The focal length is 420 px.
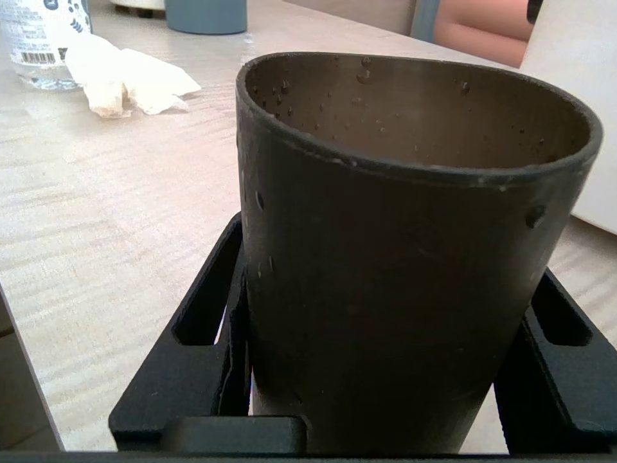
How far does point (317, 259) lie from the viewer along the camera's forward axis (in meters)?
0.065

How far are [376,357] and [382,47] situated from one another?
0.679m

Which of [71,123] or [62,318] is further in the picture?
[71,123]

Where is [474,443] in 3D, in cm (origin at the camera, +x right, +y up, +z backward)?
(5.8, -7.5, -14.4)

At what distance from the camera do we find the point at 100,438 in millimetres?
140

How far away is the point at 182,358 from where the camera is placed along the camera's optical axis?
7.3cm

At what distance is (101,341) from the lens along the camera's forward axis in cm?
17.4

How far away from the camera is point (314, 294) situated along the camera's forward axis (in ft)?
0.226

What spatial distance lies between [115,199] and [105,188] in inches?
0.61

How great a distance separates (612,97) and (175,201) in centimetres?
26.3

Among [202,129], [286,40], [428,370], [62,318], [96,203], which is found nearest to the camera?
[428,370]

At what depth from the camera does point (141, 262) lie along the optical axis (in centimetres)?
21.6

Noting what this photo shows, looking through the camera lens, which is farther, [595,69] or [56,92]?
[56,92]

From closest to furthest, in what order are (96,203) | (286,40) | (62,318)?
1. (62,318)
2. (96,203)
3. (286,40)

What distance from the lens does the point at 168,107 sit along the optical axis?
382 mm

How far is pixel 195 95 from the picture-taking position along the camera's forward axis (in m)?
0.421

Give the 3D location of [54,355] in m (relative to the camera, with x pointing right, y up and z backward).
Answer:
(-0.100, -0.049, -0.167)

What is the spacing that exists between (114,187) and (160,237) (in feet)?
0.218

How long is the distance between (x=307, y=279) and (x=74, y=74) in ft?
1.272

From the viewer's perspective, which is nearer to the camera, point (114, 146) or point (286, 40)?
point (114, 146)

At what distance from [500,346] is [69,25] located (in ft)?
1.430

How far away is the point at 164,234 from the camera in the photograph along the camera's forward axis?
235mm

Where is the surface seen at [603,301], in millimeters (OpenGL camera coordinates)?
(154, -37, -211)
